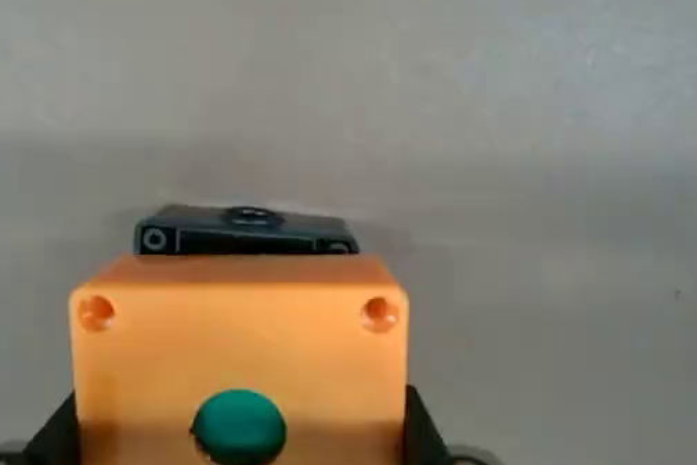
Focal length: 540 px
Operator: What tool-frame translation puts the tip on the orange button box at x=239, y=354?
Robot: Should be 0.000 meters left, 0.025 meters up and 0.031 meters back.
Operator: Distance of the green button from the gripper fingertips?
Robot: Distance is 0.031 meters.
